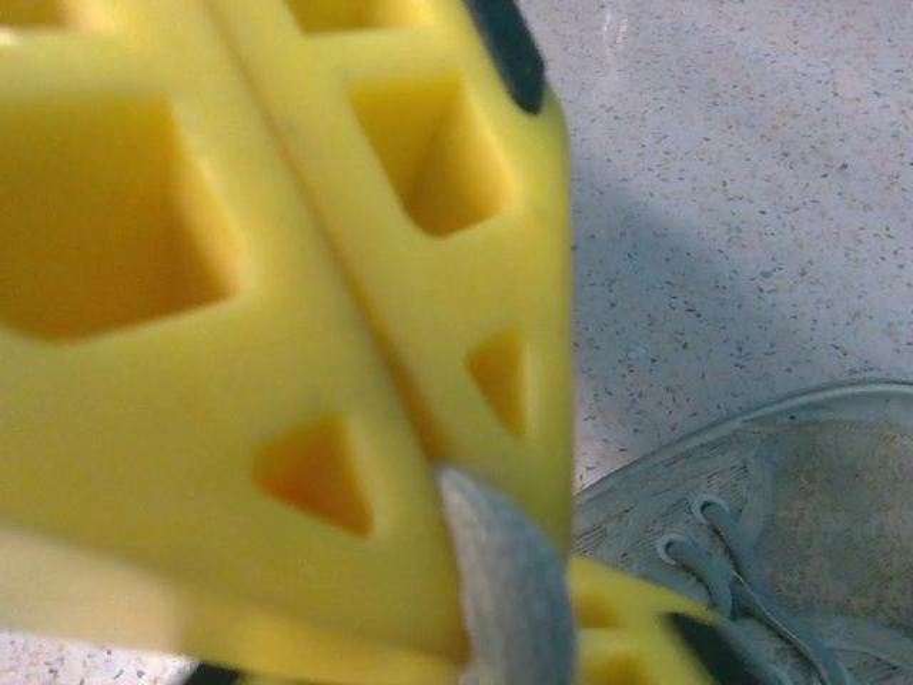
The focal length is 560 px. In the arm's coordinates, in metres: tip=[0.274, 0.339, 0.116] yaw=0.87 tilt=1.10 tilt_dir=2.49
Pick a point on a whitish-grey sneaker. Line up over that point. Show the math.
Whitish-grey sneaker: pixel (772, 517)
Where the gripper would land: (504, 650)
Gap right in the image ~ 0.074 m
Gap up in the image ~ 0.022 m
Image right, in the arm's axes = (cos(yaw), sin(yaw)) = (cos(0.87), sin(0.87)) = (0.645, 0.764)
Image up, in the arm's axes = (-sin(yaw), cos(yaw)) = (-0.764, 0.645)
Move = gap right * image right + gap up * image up = 0.074 * (0.645, 0.764) + 0.022 * (-0.764, 0.645) = (0.031, 0.071) m
Target = tip + move = (0.274, 0.339) + (0.031, 0.071) = (0.305, 0.410) m
Length of the move = sqrt(0.031**2 + 0.071**2) = 0.077 m
Already lined up (within 0.02 m)? 0.077 >= 0.02, so no
